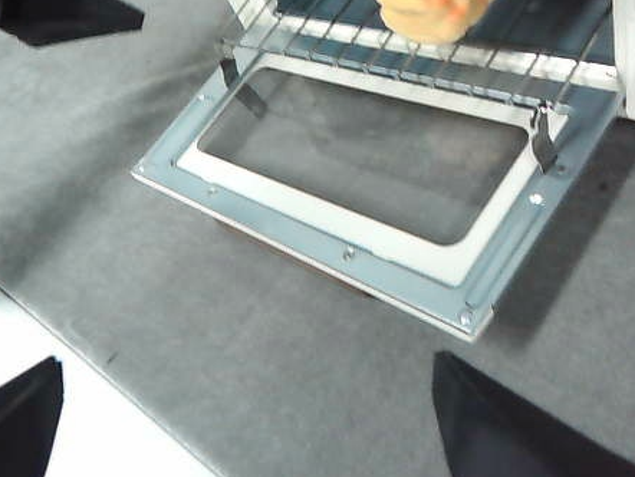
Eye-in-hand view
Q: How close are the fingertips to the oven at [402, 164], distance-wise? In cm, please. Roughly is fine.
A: 34
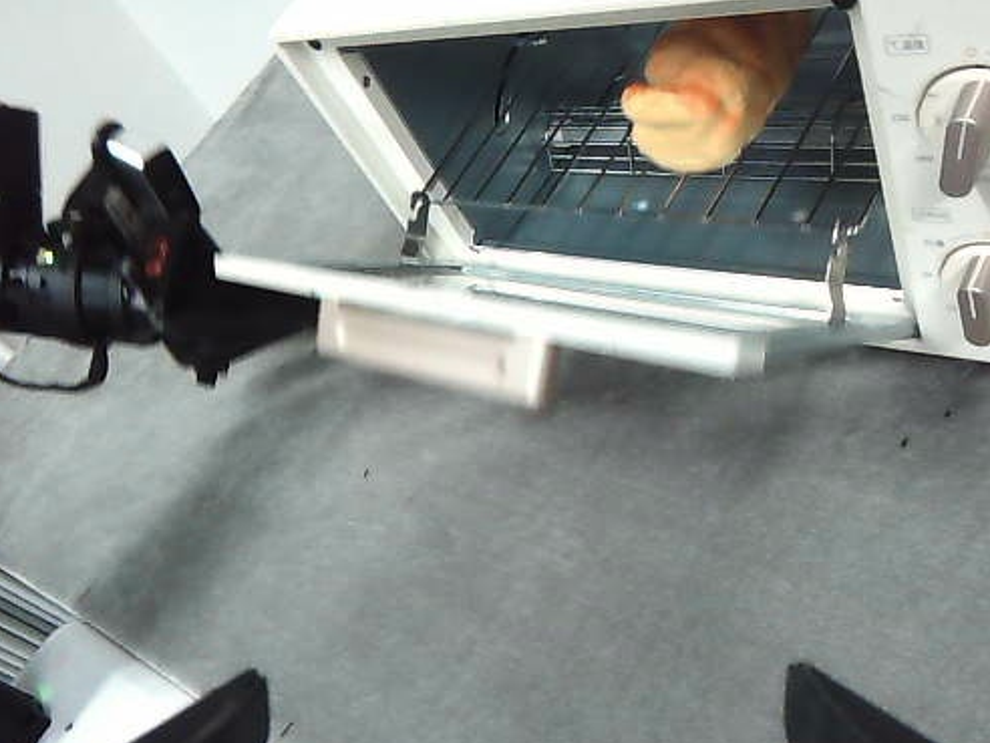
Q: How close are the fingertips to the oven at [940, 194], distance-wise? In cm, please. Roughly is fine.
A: 28
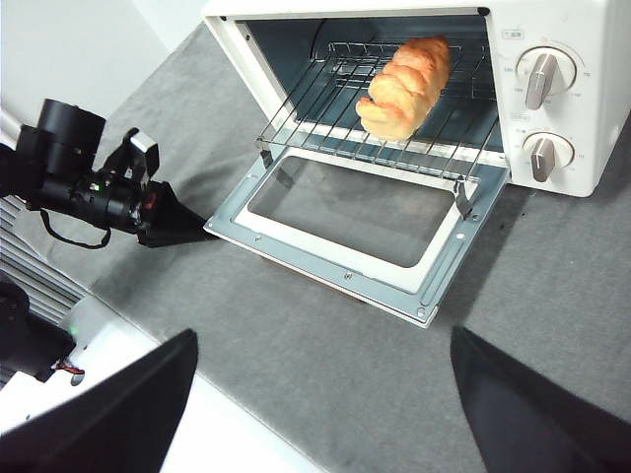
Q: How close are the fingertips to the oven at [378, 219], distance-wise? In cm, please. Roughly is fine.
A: 36
